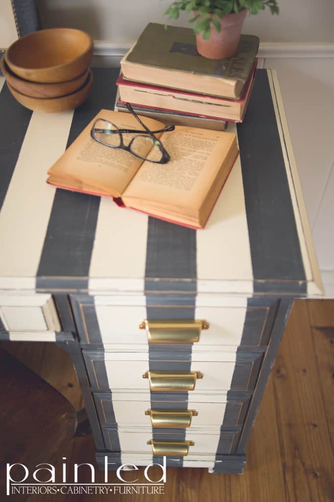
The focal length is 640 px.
- the red book cover at (192, 95) max extent (cm): 20.9
- camera-to-eyeglasses distance (cm): 102.8
- the red book cover at (192, 95) camera distance (cm): 102.2
